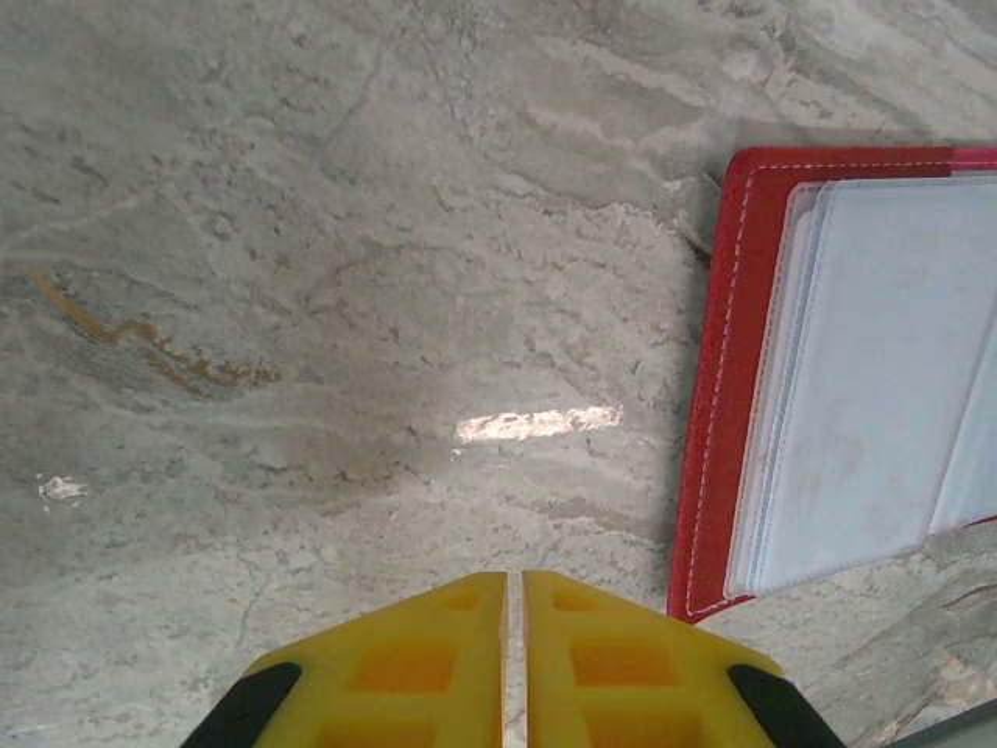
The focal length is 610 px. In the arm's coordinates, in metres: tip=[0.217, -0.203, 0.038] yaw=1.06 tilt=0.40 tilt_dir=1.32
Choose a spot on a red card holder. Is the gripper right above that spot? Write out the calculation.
Red card holder: at (764, 175)
Going straight down, the gripper lands at: (461, 513)
Gap right in the image ~ 0.054 m
Gap up in the image ~ 0.061 m
Image right, in the arm's axes = (cos(yaw), sin(yaw)) = (cos(1.06), sin(1.06)) = (0.489, 0.872)
Image up, in the arm's axes = (-sin(yaw), cos(yaw)) = (-0.872, 0.489)
Move = gap right * image right + gap up * image up = 0.054 * (0.489, 0.872) + 0.061 * (-0.872, 0.489) = (-0.027, 0.077) m
Target = tip + move = (0.217, -0.203) + (-0.027, 0.077) = (0.190, -0.126) m
Distance to move = sqrt((-0.027)**2 + 0.077**2) = 0.082 m
Lined up (within 0.02 m)? 0.082 >= 0.02, so no
